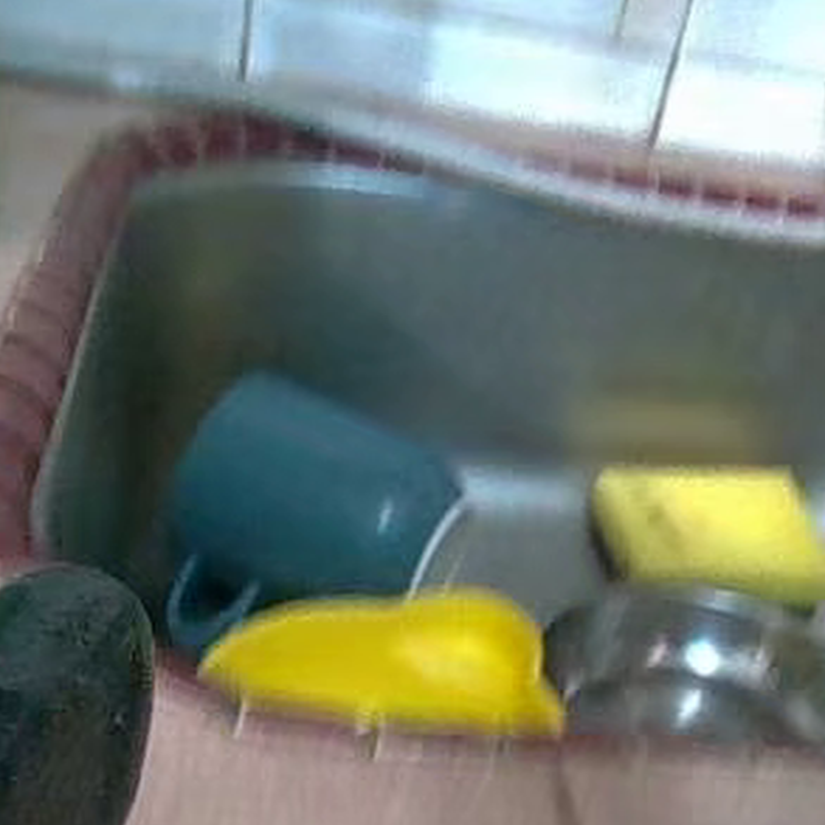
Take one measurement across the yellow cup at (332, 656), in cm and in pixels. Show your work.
Physical span ≈ 10.4 cm
Endpoints: (207, 651), (545, 665)
Apparent span = √((545 − 207)² + (665 − 651)²) = 338 px
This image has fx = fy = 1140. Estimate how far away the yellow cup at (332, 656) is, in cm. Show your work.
Distance = focal length × physical span / apparent span = 1140 × 10.4 / 338 = 35.1 cm
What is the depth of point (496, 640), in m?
0.360
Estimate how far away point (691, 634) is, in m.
0.457
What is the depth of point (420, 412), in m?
0.499
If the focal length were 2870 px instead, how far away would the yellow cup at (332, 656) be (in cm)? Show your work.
Distance = focal length × physical span / apparent span = 2870 × 10.4 / 338 = 88.3 cm
